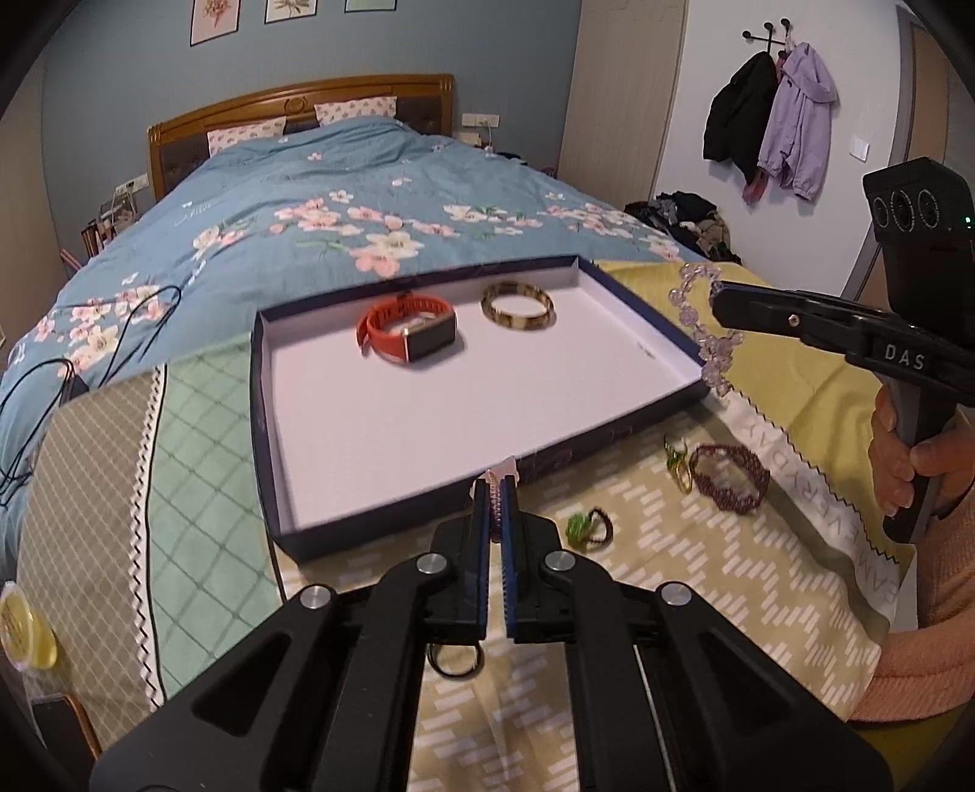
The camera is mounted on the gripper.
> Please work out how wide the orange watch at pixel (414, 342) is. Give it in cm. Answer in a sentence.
The physical width of the orange watch at pixel (414, 342) comes out to 7.1 cm.
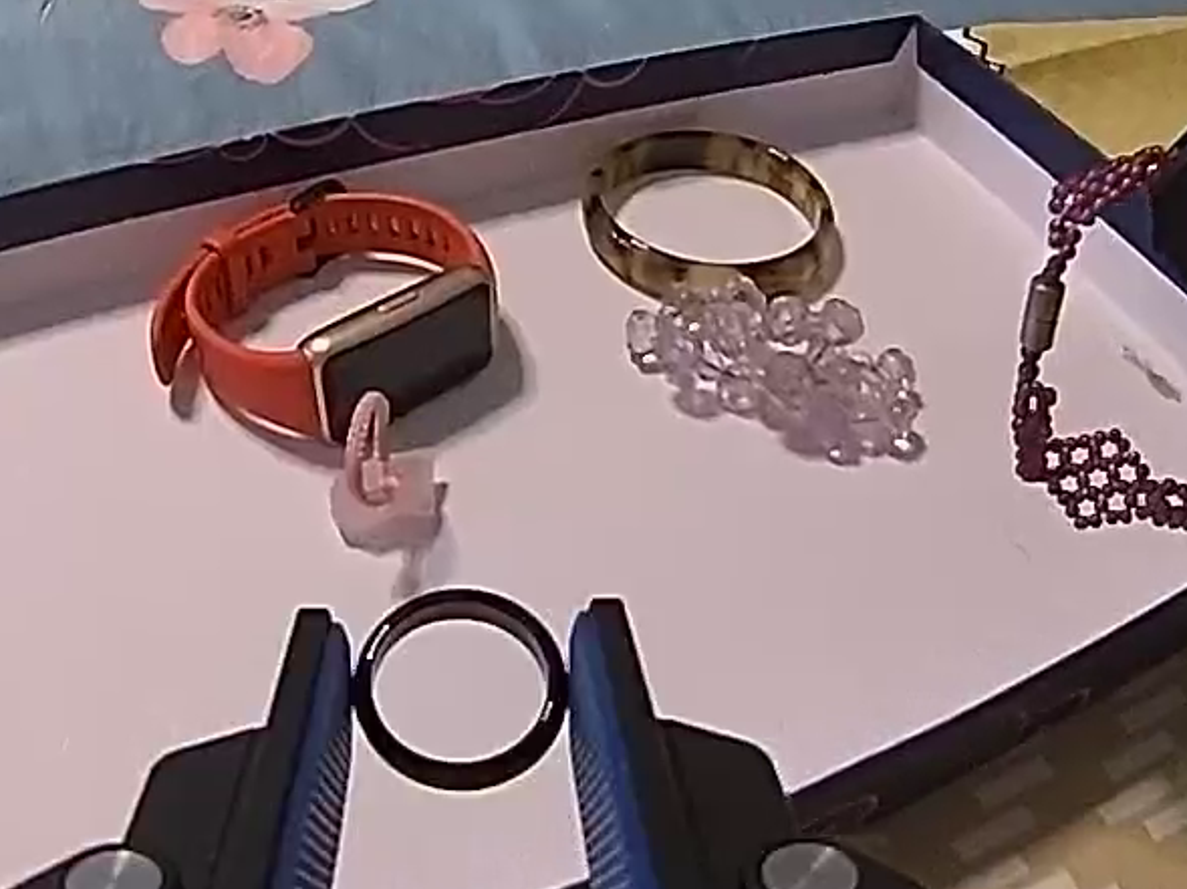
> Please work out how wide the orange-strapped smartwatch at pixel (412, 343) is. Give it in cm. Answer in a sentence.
The physical width of the orange-strapped smartwatch at pixel (412, 343) comes out to 6.7 cm.
